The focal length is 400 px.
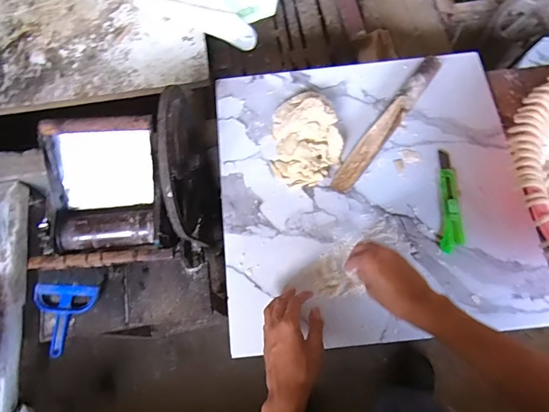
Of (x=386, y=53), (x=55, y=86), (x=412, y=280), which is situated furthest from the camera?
(x=386, y=53)

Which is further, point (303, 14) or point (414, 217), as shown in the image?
point (303, 14)

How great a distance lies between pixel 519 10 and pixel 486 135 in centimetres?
49.5

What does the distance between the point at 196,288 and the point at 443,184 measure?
1.743ft

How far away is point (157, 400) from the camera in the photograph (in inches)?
53.37

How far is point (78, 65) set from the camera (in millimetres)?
1049

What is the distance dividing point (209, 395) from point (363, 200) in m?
1.02

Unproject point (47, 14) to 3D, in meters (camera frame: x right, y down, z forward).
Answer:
(-0.629, -0.531, 1.112)

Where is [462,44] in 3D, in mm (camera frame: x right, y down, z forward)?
(537, -463, 1147)

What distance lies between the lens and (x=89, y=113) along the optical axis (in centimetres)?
100.1

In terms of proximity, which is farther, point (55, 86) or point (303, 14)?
point (303, 14)

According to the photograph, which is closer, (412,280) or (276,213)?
(412,280)

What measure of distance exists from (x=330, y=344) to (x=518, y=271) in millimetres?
312

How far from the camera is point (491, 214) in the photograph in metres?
0.65

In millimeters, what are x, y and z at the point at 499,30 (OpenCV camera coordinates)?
(584, -456, 1042)

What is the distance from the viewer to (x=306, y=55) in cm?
126.9

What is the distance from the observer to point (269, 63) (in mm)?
1249

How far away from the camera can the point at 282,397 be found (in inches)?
18.37

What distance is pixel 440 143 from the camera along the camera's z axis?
27.56 inches

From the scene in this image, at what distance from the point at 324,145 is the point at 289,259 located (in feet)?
0.66

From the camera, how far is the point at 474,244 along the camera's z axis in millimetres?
633

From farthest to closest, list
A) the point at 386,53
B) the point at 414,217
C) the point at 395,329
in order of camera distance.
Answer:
1. the point at 386,53
2. the point at 414,217
3. the point at 395,329

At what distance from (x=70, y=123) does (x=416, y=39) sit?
2.923 feet
